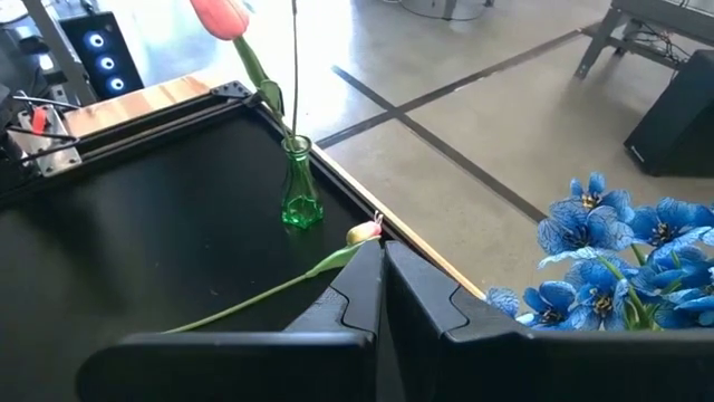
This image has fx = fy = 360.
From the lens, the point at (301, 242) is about 19.5 inches away.
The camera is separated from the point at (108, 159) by 22.3 inches.
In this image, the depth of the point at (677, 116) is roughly 66.5 inches.
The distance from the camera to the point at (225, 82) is 28.5 inches.
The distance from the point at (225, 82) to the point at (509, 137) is 67.8 inches.
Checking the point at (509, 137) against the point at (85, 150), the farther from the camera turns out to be the point at (509, 137).
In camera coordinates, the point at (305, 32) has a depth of 107.2 inches.
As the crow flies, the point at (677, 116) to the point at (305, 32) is 91.4 inches.
